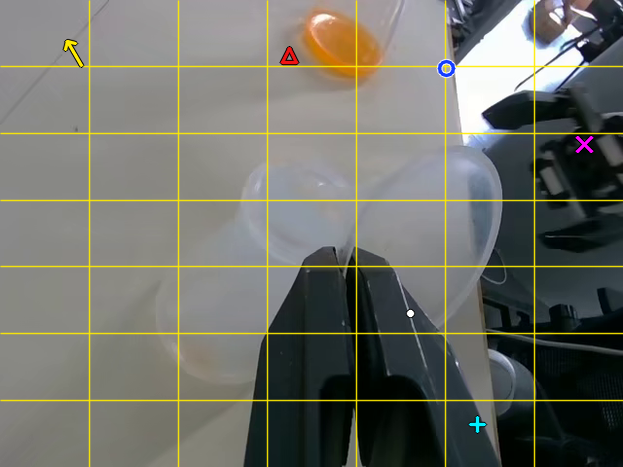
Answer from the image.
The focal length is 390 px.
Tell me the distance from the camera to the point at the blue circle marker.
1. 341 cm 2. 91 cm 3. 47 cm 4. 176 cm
3.
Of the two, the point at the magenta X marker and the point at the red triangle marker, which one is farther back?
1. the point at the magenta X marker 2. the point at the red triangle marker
2.
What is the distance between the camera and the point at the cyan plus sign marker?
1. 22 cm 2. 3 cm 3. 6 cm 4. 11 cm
3.
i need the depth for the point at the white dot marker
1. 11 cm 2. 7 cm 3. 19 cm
2.
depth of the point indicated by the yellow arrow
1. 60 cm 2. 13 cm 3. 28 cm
3.
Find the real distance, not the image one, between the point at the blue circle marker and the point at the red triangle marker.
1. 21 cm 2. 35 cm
1.
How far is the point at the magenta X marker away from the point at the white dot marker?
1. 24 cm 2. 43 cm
1.
